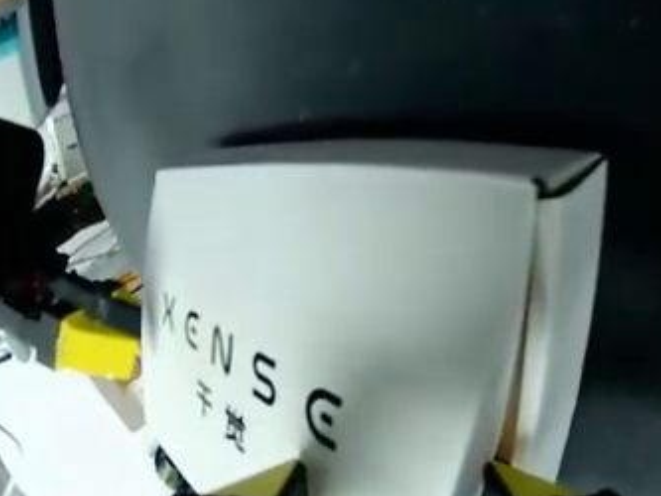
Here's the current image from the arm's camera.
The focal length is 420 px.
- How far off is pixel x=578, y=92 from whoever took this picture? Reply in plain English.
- Depth: 82mm.
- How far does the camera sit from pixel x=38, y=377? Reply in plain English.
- Close to 2737mm.
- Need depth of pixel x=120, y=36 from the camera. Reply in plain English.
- Roughly 288mm from the viewpoint.
